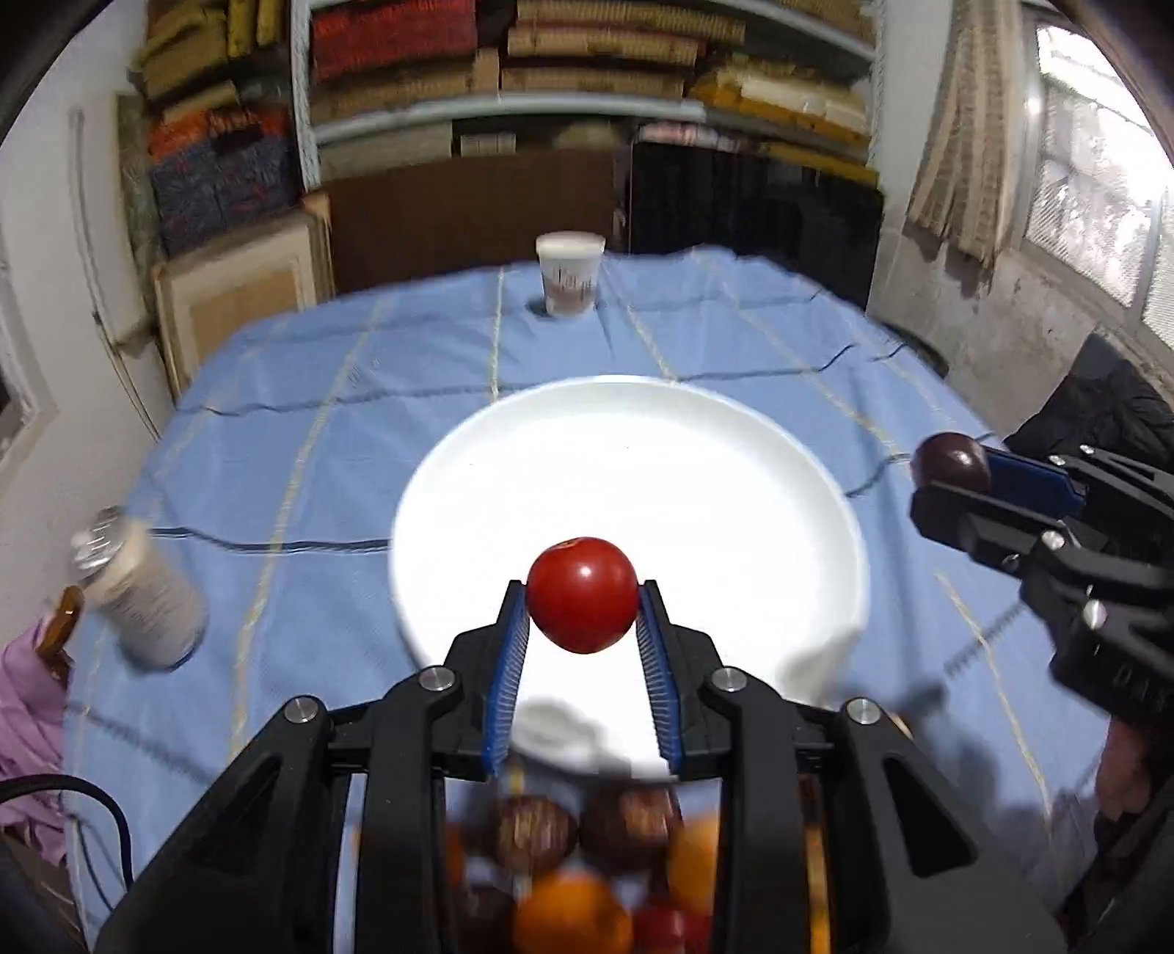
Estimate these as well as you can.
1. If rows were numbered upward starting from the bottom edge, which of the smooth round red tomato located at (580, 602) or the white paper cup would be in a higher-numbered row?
the white paper cup
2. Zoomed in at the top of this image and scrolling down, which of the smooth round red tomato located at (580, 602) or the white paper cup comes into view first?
the white paper cup
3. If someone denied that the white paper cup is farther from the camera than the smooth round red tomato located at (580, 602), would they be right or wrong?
wrong
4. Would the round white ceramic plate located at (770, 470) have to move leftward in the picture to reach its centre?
yes
